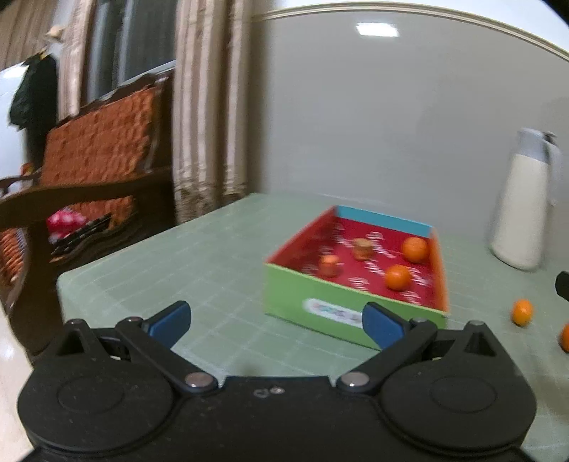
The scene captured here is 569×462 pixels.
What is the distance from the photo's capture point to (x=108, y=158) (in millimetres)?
782

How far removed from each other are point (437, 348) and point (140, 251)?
39.3 centimetres

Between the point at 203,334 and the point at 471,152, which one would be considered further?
the point at 471,152

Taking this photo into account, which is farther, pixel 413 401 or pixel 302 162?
pixel 302 162

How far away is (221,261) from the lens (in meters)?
0.35

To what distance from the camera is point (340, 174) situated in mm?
626

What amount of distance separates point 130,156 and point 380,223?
73.7cm

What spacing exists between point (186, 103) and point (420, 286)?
662 millimetres

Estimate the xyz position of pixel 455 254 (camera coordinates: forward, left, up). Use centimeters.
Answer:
(40.8, -32.2, -2.6)

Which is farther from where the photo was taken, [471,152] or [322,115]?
[322,115]

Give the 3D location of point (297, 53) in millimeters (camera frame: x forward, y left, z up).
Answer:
(565, -47, 486)

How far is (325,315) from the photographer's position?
0.22 metres

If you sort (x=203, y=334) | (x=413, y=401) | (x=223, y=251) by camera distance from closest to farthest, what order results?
1. (x=413, y=401)
2. (x=203, y=334)
3. (x=223, y=251)

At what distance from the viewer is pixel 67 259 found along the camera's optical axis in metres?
0.52

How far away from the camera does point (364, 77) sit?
51.5 centimetres

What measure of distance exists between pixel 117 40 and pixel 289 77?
1515mm

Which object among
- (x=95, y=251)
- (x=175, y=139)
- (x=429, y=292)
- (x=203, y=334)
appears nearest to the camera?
(x=203, y=334)

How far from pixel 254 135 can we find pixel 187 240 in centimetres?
42.5

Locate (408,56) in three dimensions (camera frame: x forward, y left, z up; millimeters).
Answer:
(445, -296, 421)

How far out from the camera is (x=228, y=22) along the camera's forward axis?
52.1 cm

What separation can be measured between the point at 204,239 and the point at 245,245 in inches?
2.77

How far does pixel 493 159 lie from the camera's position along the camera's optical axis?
1.400 ft

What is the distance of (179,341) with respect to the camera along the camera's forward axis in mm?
208
